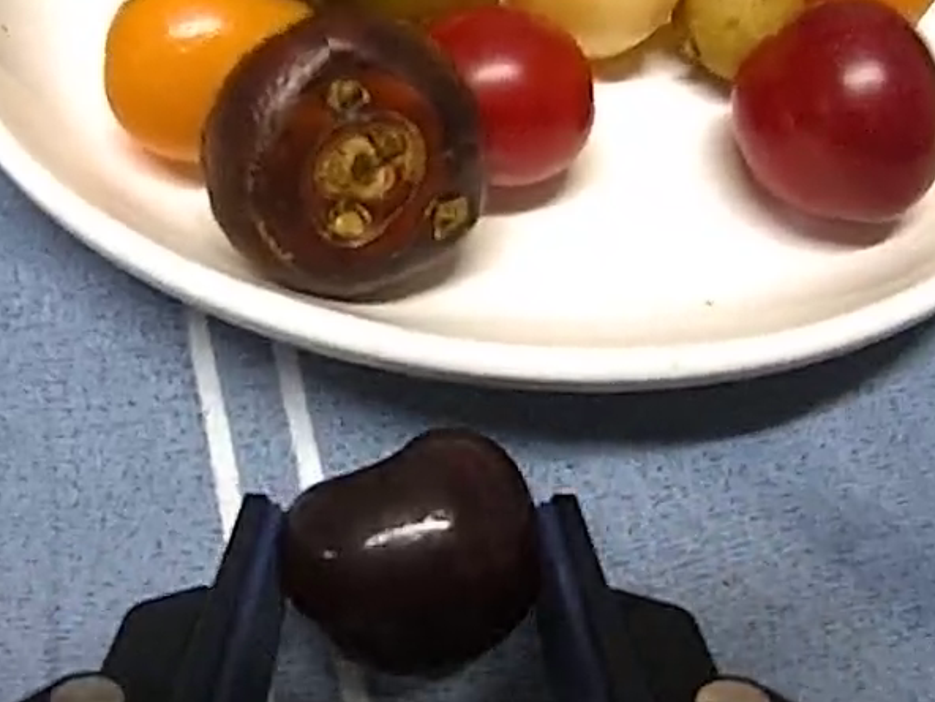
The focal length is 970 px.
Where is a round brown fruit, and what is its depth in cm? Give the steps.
Position in the image: (346, 136)
Endpoints: (245, 57), (446, 258)
Apparent span = sqrt((446 - 245)**2 + (258 - 57)**2) = 284 px
Physical span ~ 4.2 cm
Depth = focal length * physical span / apparent span = 970 * 4.2 / 284 = 14.3 cm
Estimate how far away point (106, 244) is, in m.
0.13
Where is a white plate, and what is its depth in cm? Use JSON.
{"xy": [654, 272], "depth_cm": 16.3}
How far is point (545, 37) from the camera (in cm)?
15.8
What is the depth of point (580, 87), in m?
0.16
